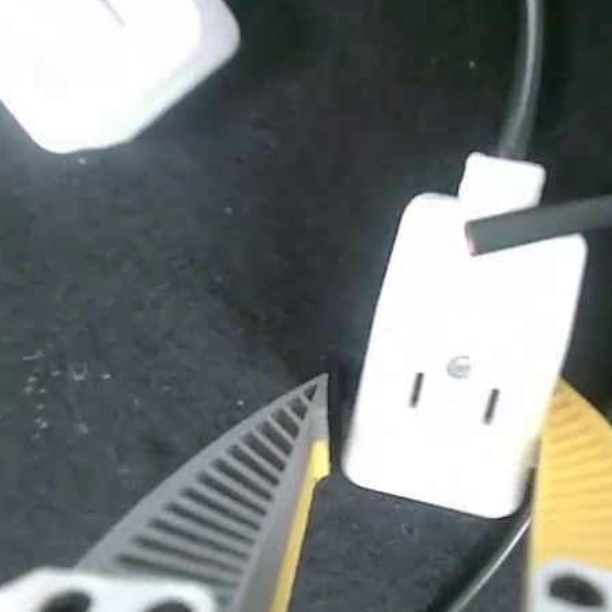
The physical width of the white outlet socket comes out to 1.2 inches.
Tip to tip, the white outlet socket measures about 2.3 inches.
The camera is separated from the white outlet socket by 4.0 inches.
